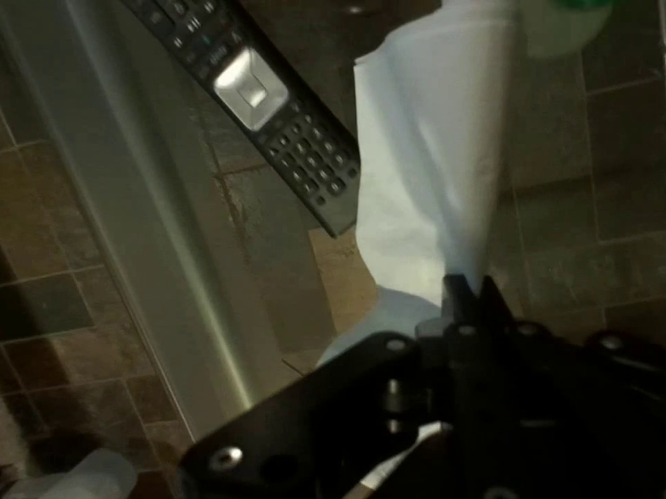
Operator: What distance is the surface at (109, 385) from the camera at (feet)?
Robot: 4.7 feet
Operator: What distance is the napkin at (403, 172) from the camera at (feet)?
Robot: 0.5 feet
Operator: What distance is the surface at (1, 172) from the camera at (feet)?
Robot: 4.1 feet
